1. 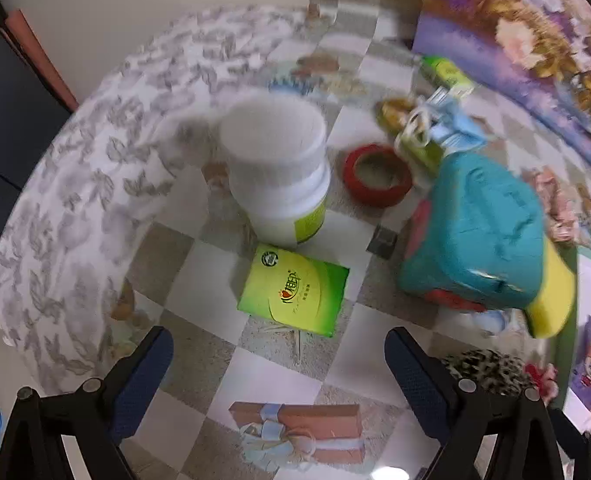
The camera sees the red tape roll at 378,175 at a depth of 21.8 cm.
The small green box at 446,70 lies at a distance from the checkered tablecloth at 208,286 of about 35.8 cm.
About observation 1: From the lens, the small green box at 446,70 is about 24.5 cm away.
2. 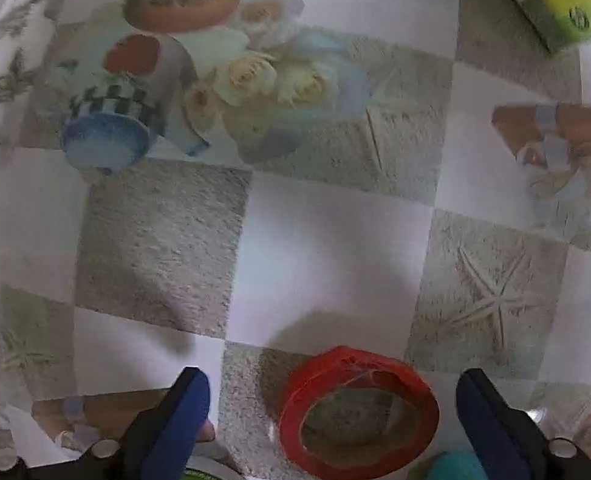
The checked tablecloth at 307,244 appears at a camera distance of 13.0 cm.
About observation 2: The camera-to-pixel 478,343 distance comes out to 12.9 cm.
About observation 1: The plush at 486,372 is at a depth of 13.2 cm.
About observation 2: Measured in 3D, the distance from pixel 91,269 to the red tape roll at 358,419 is 12.0 cm.
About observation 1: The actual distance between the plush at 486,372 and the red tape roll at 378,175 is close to 17.8 cm.
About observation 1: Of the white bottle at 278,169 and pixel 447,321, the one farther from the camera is pixel 447,321.
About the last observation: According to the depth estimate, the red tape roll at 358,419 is 13.0 cm from the camera.
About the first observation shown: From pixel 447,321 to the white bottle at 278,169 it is 16.7 cm.
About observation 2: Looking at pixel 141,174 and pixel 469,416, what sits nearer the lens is pixel 469,416.
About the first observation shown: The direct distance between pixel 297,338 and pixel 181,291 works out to 9.6 cm.
